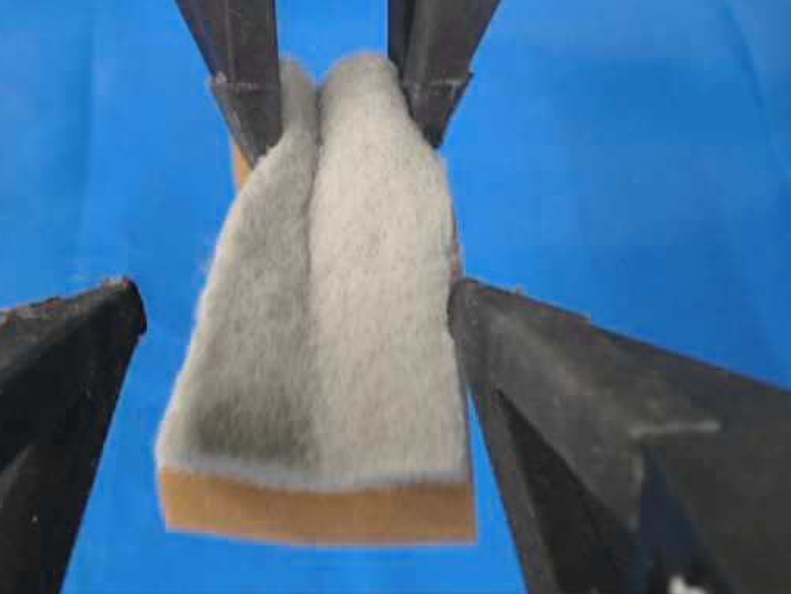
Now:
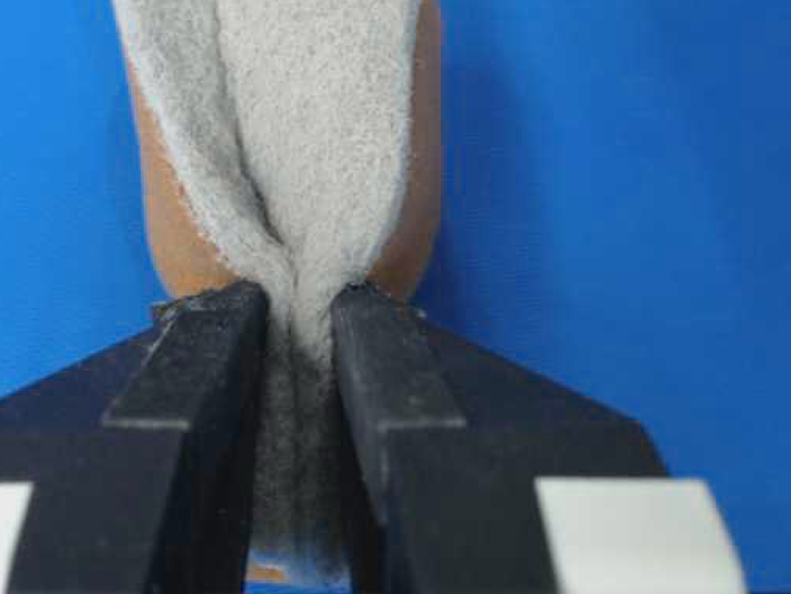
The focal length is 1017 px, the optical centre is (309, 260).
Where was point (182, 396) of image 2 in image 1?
on the gripper
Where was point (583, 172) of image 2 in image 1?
out of view
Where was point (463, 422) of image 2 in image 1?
on the gripper
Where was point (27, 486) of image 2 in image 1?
out of view
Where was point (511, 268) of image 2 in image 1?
out of view
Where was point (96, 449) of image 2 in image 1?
on the gripper
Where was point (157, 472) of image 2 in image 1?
on the gripper
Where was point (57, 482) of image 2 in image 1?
on the gripper
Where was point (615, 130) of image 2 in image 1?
out of view
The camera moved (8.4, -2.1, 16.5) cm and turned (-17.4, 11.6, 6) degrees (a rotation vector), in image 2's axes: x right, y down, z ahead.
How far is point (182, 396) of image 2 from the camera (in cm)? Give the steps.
Match in image 1: it moves with the camera, so can't triangulate
Estimated depth ≈ 9.0 cm
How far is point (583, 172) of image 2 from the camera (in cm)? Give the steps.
Match in image 1: out of view, so can't triangulate
Estimated depth ≈ 20.3 cm
